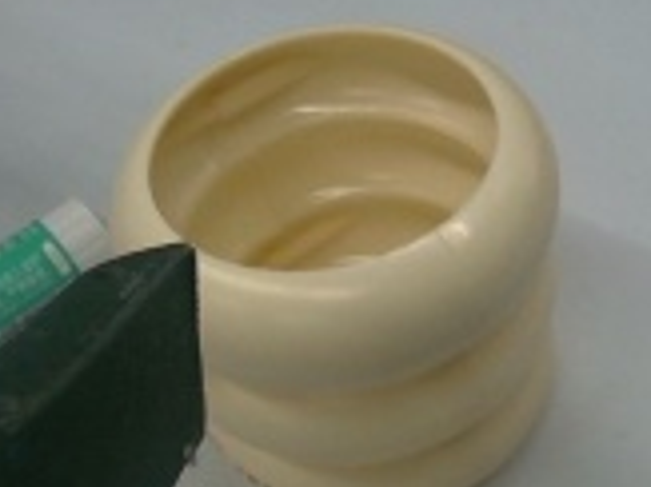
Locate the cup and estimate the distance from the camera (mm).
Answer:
[341, 289], 168 mm

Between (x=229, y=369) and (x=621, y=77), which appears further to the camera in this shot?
(x=621, y=77)

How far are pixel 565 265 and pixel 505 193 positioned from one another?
0.373 ft

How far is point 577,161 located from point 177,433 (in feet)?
0.80

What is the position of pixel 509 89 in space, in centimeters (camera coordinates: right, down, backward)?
(4.2, -3.5, -19.5)

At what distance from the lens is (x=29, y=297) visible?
293 mm

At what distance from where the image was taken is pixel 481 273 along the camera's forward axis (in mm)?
171

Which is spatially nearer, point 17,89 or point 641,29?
point 641,29

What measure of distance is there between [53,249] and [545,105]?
184mm

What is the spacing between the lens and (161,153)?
20.4 centimetres

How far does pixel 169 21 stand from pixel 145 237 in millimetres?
249

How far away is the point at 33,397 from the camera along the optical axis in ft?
0.24

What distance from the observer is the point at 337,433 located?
192mm

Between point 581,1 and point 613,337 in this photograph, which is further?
point 581,1

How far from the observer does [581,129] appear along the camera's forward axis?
318 millimetres

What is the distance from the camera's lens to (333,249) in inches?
9.97

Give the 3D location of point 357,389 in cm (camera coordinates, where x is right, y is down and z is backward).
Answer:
(0.7, 3.0, -17.9)

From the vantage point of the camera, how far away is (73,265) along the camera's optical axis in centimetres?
29.9
